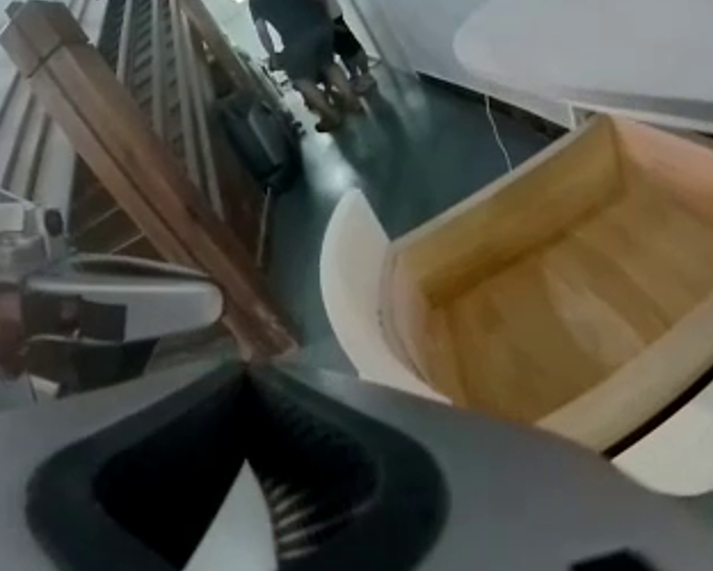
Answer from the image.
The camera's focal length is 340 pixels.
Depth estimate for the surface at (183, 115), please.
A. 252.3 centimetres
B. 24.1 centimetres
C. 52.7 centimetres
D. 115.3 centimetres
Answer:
D
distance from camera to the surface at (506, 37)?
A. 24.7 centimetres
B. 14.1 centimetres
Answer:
A
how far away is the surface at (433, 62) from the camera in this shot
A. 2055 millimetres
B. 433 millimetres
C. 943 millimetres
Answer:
A
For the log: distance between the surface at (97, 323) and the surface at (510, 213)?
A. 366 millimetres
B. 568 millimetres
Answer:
A
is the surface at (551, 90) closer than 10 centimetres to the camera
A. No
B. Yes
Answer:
A
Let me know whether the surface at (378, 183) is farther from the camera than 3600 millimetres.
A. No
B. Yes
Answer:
A
